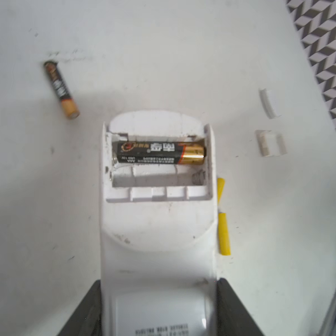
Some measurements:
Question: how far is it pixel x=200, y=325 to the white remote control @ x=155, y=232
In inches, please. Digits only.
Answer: 1.5

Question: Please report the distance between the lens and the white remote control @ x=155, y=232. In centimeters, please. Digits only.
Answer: 7.8

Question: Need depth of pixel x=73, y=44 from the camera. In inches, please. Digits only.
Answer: 7.0

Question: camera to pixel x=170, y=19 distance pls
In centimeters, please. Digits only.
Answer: 27.1

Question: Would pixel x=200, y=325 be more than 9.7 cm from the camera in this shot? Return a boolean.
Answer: False

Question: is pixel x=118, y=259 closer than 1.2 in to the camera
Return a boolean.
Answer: False

